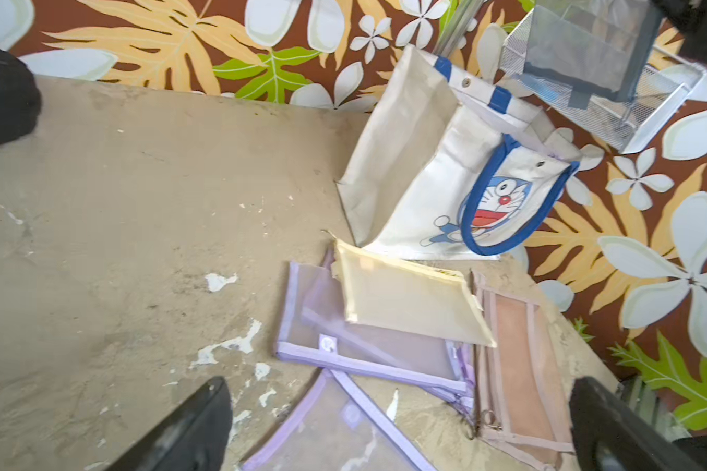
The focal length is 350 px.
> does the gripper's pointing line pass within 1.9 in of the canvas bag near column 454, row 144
no
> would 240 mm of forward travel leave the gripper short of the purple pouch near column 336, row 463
no
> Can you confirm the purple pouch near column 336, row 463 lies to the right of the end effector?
no
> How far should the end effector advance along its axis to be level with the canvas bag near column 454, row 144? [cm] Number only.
33.5
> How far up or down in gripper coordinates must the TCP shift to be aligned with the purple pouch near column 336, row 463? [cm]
down by 23.8
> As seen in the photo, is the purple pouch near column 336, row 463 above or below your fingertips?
below
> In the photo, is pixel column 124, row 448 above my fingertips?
no
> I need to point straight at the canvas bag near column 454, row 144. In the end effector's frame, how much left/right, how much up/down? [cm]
right by 6.2, down by 4.4
